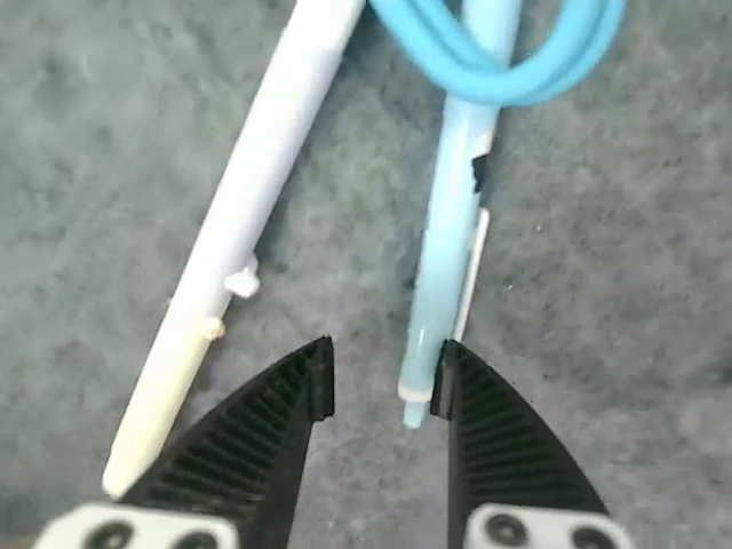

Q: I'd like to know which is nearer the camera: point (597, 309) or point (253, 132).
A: point (253, 132)
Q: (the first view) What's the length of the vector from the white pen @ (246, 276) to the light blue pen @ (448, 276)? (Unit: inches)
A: about 1.8 inches
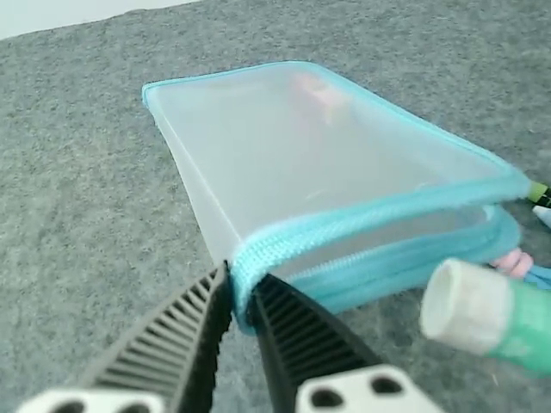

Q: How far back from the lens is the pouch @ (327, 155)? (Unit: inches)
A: about 7.6 inches
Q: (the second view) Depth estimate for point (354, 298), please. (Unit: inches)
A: about 5.7 inches
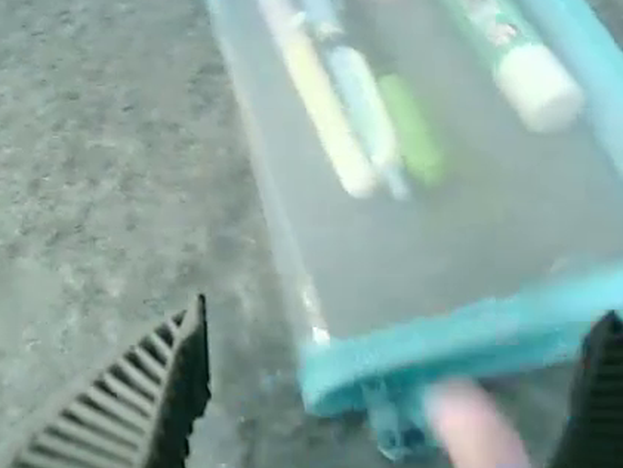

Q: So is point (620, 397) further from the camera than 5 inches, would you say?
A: no
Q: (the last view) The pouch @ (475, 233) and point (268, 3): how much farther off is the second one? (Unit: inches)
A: about 1.8 inches
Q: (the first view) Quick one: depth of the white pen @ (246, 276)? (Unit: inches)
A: about 4.5 inches
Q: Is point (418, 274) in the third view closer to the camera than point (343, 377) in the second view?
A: no
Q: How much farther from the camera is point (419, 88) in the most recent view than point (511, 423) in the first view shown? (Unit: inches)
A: 4.7 inches
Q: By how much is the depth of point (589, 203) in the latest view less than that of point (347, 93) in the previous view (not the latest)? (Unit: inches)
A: 1.6 inches
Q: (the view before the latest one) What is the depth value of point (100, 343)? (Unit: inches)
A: about 7.5 inches
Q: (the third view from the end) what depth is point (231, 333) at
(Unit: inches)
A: about 5.1 inches
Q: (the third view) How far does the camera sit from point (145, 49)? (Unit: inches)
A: about 9.5 inches
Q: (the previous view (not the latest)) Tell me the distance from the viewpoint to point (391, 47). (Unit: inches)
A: about 10.5 inches
